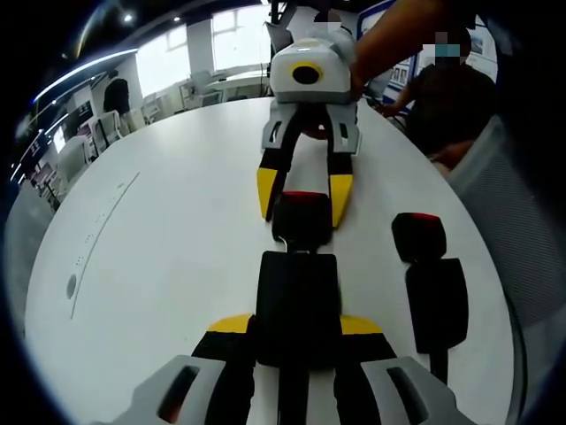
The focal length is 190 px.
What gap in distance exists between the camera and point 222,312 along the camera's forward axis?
128 mm

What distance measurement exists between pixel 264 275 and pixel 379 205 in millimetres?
154

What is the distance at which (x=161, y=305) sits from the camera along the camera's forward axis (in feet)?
0.415

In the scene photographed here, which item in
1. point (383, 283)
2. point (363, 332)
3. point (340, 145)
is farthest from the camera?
point (340, 145)

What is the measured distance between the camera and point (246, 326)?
8.8 centimetres

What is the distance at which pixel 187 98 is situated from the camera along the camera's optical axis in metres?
2.930

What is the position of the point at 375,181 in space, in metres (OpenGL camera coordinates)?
(0.110, 0.057, -0.222)

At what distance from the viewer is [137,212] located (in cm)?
19.9

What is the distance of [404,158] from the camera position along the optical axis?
0.876 ft

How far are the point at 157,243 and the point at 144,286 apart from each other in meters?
0.051

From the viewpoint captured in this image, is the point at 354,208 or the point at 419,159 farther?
the point at 419,159

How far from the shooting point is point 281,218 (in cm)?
15.3

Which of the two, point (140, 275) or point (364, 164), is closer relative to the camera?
point (140, 275)

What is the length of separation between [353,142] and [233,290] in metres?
0.170

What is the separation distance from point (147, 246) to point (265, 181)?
6.03 inches

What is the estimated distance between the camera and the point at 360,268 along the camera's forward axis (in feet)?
0.490

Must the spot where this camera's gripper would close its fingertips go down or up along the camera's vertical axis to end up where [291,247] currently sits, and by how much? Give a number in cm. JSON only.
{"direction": "up", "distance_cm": 4.1}

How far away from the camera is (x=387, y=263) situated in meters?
0.151

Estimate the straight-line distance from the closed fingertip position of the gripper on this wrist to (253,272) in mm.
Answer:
53

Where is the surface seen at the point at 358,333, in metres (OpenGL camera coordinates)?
(0.035, -0.055, -0.080)

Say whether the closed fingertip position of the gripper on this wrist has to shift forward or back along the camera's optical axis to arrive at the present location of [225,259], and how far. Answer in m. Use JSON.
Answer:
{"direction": "forward", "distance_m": 0.042}

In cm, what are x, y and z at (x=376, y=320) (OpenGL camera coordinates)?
(6.6, -7.3, -12.0)

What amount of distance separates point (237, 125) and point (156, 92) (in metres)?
4.519

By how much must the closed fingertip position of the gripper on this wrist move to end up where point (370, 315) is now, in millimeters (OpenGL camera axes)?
(58, -11, -8)

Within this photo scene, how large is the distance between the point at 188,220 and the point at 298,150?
0.185m

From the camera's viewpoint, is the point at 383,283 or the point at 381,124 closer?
the point at 383,283

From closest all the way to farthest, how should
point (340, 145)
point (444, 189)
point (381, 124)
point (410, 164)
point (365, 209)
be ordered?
point (340, 145) < point (365, 209) < point (444, 189) < point (410, 164) < point (381, 124)
